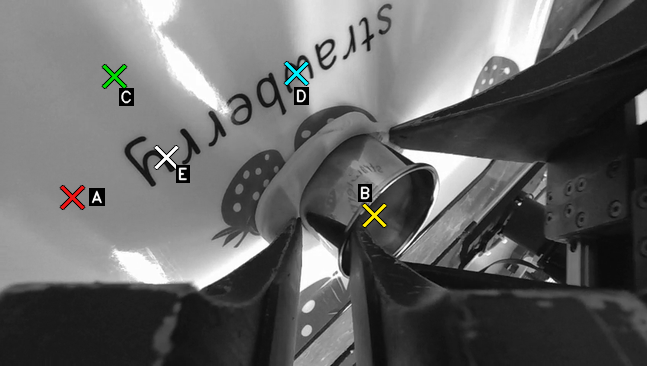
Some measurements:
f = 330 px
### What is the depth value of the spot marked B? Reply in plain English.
The spot marked B has a depth from the camera of 157 millimetres.

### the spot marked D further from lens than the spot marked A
Yes

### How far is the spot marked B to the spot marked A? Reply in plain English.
The real-world distance between the spot marked B and the spot marked A is approximately 114 millimetres.

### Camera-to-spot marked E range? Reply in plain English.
The spot marked E is at a depth of 97 millimetres.

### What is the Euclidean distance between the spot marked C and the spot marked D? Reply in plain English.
The direct distance between the spot marked C and the spot marked D works out to 54 millimetres.

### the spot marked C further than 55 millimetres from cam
Yes

